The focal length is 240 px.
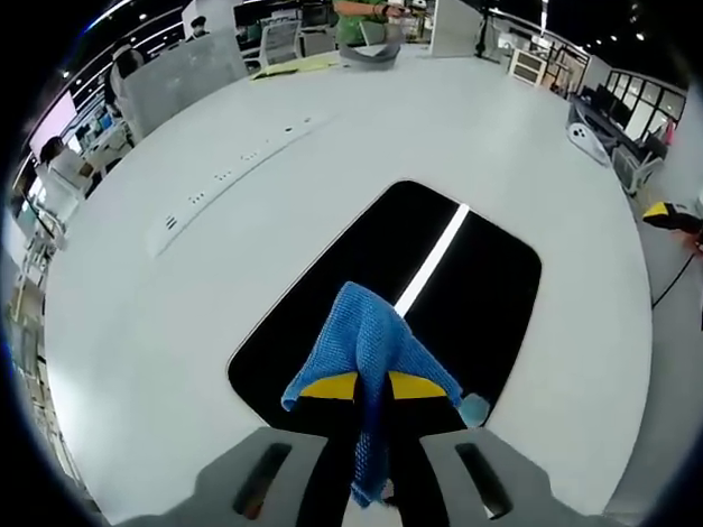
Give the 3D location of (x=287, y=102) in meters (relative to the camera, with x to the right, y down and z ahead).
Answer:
(-0.125, -0.304, 0.362)

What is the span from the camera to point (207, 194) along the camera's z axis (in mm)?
234

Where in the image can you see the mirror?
[465, 275]

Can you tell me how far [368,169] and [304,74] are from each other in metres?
0.52

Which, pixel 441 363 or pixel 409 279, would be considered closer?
pixel 441 363

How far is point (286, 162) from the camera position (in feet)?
0.82

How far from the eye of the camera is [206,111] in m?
0.42

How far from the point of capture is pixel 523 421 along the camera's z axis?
0.11m

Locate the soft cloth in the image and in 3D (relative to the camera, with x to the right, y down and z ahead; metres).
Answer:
(370, 342), at (0.009, 0.038, 0.110)

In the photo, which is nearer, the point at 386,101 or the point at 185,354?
the point at 185,354

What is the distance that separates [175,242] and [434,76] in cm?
68.3

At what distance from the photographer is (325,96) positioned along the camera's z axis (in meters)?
0.36

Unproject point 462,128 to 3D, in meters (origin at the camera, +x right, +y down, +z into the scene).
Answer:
(0.166, -0.209, 0.291)

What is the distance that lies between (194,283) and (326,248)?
4.84 inches

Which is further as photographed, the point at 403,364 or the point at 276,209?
the point at 276,209

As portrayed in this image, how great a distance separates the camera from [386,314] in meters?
0.12

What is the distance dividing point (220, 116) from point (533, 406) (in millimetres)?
647

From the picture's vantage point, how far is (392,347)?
112 mm

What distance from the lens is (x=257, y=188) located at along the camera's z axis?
0.23m
